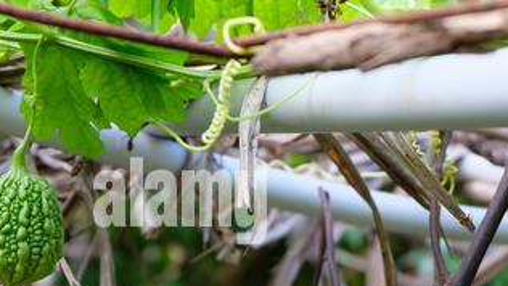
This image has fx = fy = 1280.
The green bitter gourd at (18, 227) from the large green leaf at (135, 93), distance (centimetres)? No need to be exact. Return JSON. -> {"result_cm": 10}
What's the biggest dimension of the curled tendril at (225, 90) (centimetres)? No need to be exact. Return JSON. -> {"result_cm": 7}
